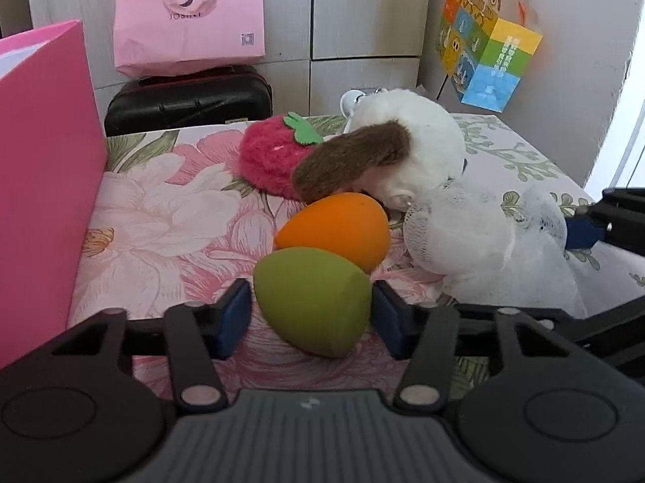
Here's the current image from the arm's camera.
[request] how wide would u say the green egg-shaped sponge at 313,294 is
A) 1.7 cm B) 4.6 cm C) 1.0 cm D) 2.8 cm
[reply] B
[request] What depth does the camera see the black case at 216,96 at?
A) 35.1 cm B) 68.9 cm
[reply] B
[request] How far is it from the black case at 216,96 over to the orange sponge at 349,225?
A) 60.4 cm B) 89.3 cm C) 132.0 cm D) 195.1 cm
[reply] A
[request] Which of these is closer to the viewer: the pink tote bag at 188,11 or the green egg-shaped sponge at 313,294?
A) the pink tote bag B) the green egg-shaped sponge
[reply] B
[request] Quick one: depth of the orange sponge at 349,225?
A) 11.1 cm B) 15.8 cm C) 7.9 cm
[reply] B
